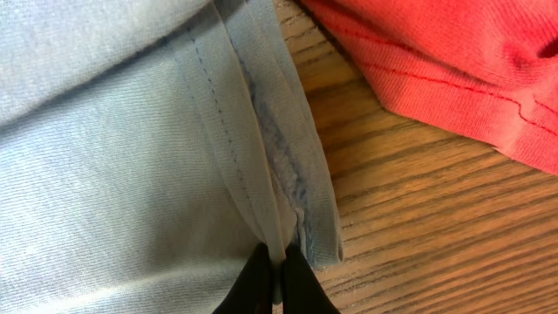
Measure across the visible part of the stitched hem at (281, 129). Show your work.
True size ≈ 1.6 cm
Endpoints: (263, 136), (313, 119)
Apparent size = √((313 - 263)² + (136 - 119)²) = 53 px
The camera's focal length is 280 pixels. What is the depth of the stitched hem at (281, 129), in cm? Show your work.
Distance from the camera = focal length · true size / apparent size = 280 · 1.6 / 53 = 8.5 cm
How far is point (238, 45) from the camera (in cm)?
7.9
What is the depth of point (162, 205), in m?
0.090
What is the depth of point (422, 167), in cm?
9.2
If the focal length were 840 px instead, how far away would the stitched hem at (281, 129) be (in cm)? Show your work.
Distance from the camera = focal length · true size / apparent size = 840 · 1.6 / 53 = 25.4 cm
